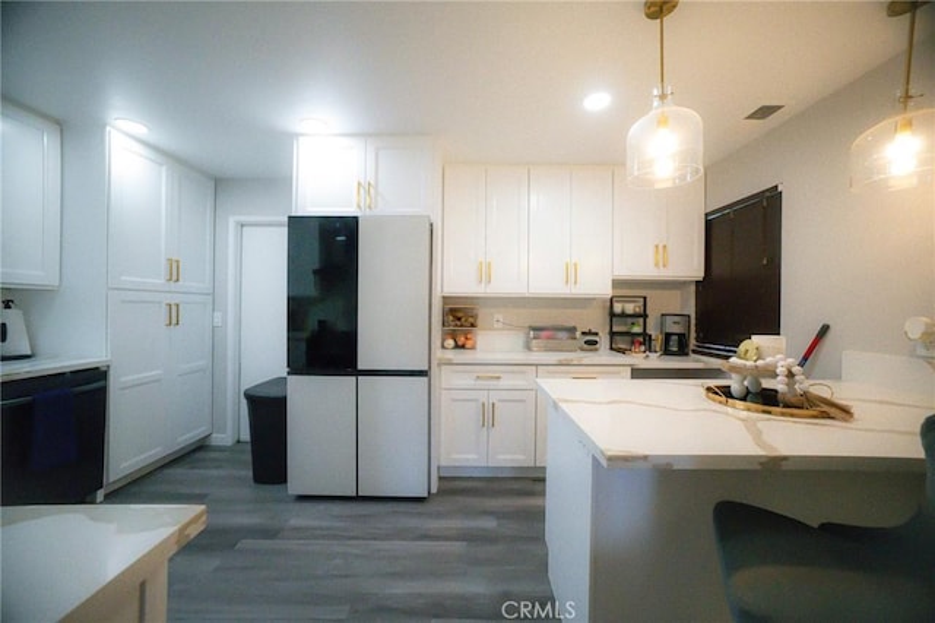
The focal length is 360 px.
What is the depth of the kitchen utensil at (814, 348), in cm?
194.6
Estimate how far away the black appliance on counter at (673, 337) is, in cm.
303.8
